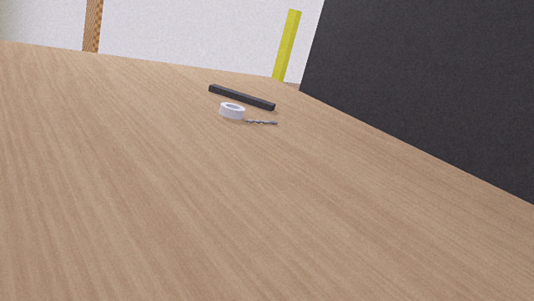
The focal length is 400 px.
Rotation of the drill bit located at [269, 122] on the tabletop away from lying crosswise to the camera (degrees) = 34
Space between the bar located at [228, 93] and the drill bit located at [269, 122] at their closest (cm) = 9.8
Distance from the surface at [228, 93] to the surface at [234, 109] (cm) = 17.7
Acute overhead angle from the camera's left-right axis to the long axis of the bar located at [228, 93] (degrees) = 17
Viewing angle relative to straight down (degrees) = 71
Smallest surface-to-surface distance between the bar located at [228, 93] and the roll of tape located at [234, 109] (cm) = 10.9
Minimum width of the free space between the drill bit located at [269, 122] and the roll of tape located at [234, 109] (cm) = 1.6
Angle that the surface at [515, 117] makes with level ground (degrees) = 90
